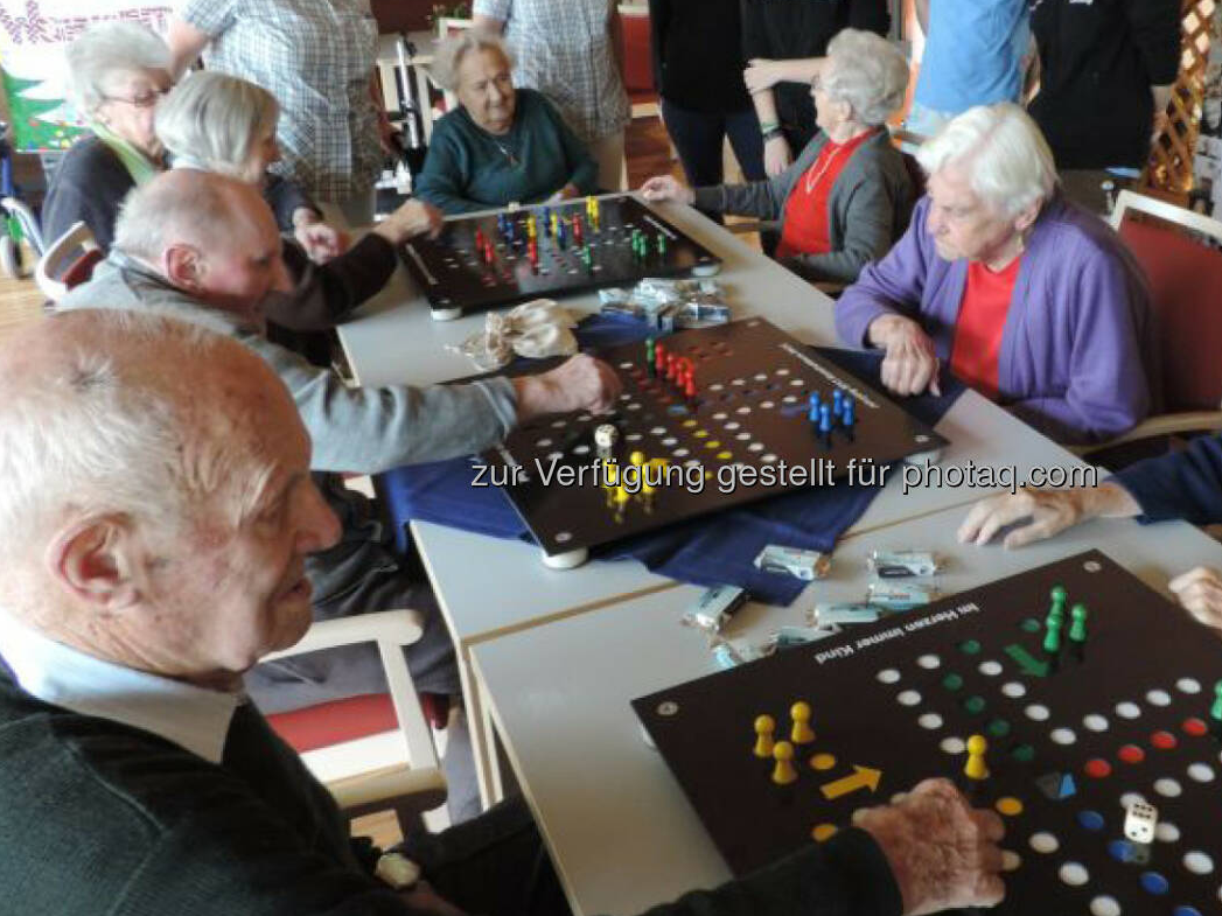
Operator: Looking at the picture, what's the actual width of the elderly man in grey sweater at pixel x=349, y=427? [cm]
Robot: Best guess: 41.7 centimeters.
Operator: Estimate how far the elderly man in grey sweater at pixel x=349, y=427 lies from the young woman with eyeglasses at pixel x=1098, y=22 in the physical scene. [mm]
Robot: Roughly 2222 millimeters in a straight line.
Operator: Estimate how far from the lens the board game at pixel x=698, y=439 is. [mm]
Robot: Its depth is about 2220 millimeters.
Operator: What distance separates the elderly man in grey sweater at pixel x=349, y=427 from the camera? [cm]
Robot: Depth: 217.3 centimeters.
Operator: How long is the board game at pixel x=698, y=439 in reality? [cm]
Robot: That's around 57.9 centimeters.
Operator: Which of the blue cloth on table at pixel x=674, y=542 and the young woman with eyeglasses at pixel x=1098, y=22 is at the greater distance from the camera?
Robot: The young woman with eyeglasses is farther.
